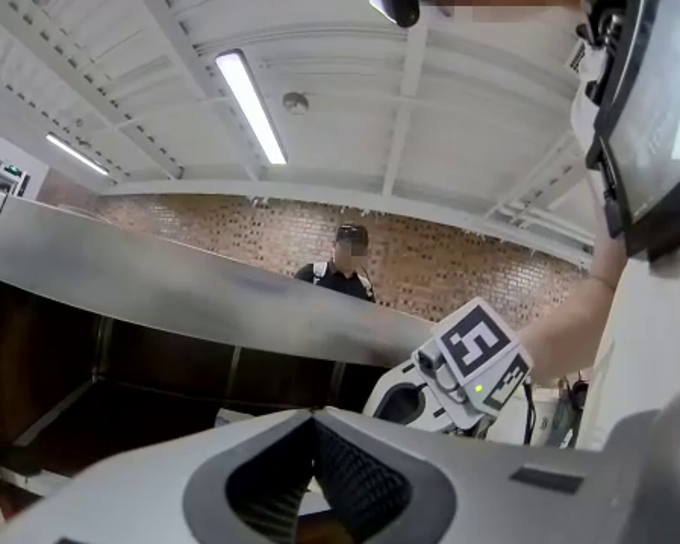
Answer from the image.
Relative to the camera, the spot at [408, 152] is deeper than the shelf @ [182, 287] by 186 cm.
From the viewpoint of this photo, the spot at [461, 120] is 157 cm away.
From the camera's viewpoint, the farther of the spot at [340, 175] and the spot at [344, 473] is the spot at [340, 175].
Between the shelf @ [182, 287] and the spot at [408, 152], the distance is 230 cm.
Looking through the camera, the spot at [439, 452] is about 6 cm away.
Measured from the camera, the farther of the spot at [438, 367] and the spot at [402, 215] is the spot at [402, 215].
